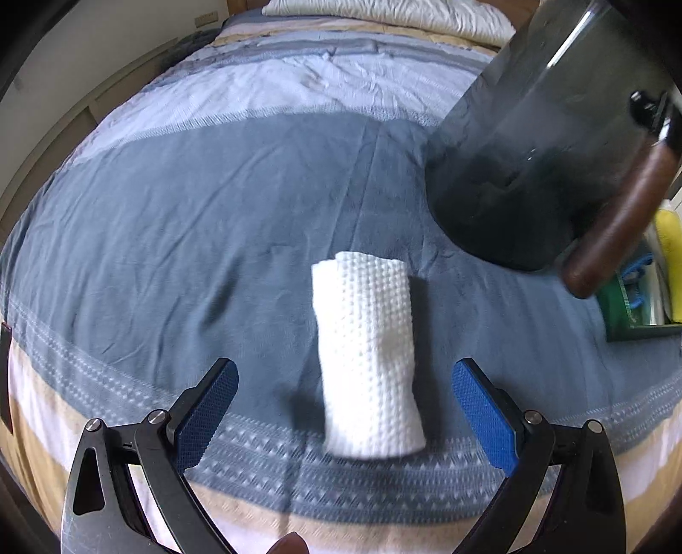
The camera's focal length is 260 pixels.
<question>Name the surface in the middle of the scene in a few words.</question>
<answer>A bed with a striped cover</answer>
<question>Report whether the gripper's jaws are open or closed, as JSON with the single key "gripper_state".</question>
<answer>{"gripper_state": "open"}</answer>
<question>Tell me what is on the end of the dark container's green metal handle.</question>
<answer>The handle is brown, not green.</answer>
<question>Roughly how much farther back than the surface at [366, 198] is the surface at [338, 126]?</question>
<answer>44 millimetres</answer>
